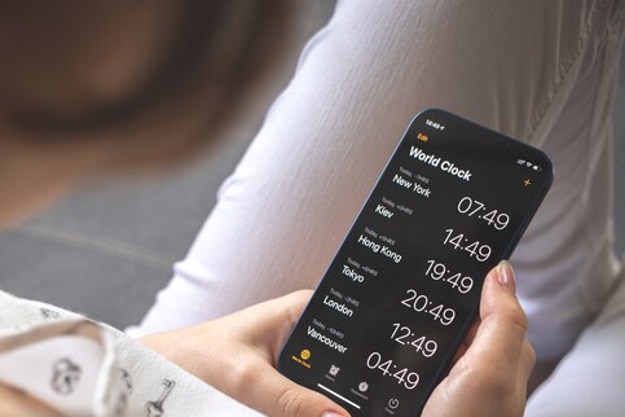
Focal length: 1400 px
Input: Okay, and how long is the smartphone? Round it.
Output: Around 5 inches, longest side.
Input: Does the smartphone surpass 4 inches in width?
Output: No
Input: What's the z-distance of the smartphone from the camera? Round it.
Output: 23 inches.
